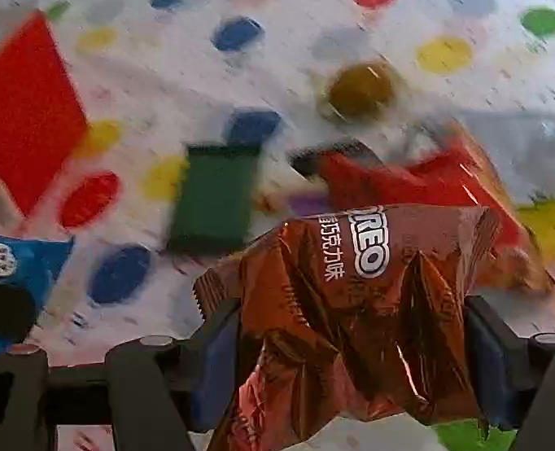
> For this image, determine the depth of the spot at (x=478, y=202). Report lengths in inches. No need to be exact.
10
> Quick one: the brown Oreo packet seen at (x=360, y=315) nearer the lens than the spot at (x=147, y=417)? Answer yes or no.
No.
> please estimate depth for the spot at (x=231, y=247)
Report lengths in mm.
345
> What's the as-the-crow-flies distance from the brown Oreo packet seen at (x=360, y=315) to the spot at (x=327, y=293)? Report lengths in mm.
9
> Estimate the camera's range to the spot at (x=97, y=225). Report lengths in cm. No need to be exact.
38
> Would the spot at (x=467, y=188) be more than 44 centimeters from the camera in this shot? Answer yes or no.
No.
